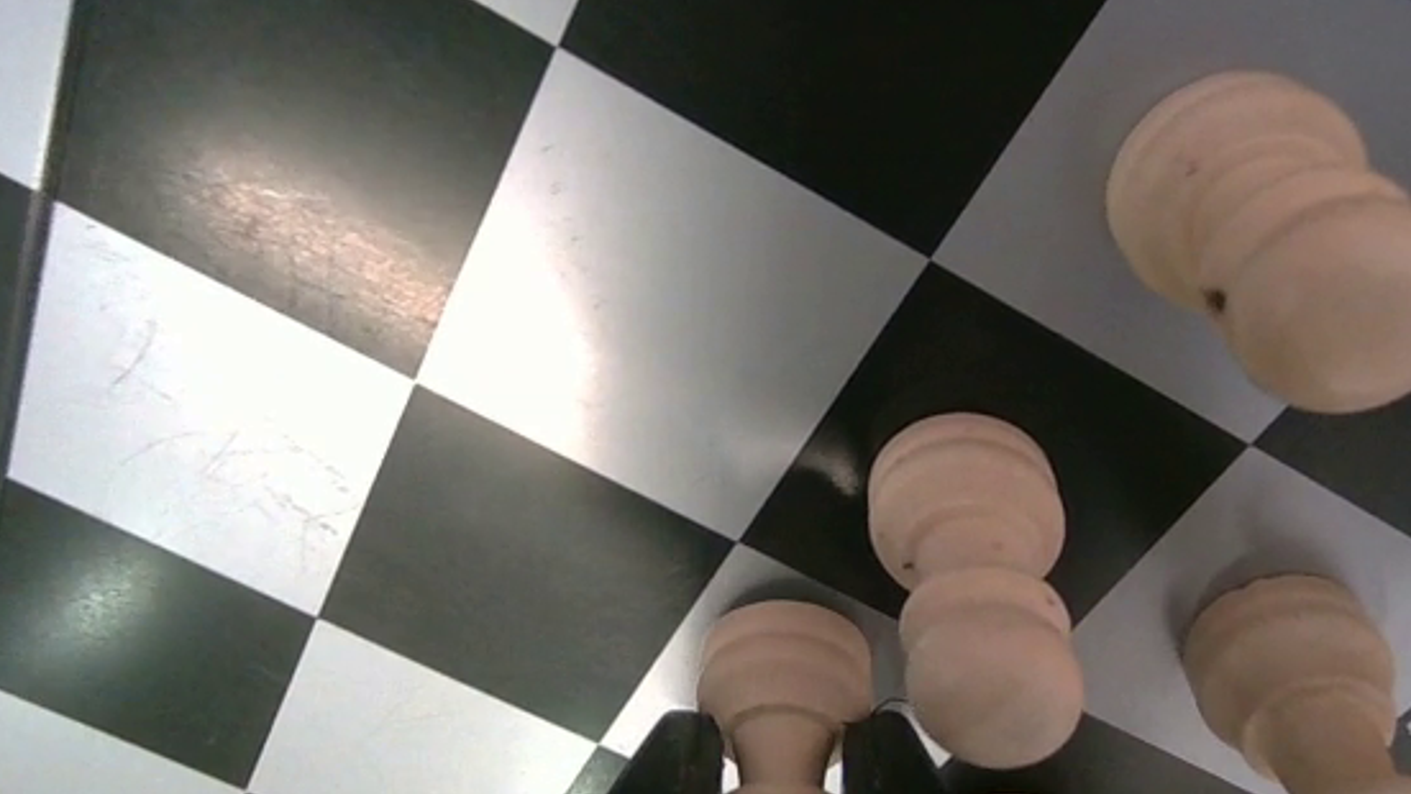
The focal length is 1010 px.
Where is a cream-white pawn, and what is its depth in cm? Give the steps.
Location: (1250, 211)
Edges: (1213, 321), (1367, 167)
Size in pixels = sqrt((1367 - 1213)^2 + (321 - 167)^2) = 218 px
Real size ≈ 1.1 cm
Depth = focal length * real size / size in pixels = 1010 * 1.1 / 218 = 5.1 cm
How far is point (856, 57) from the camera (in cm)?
7.0
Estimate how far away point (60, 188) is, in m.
0.080
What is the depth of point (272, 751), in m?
0.112
